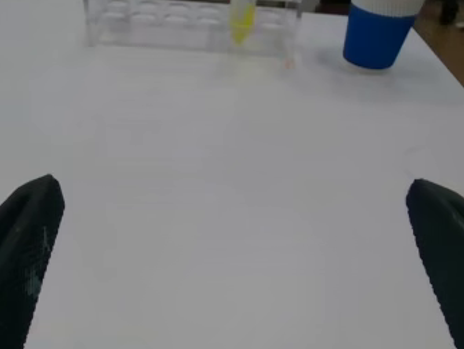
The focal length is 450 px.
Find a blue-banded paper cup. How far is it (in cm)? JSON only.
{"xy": [387, 4], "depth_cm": 44.5}
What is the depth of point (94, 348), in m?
0.238
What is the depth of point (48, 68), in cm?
46.5
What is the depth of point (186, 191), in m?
0.337
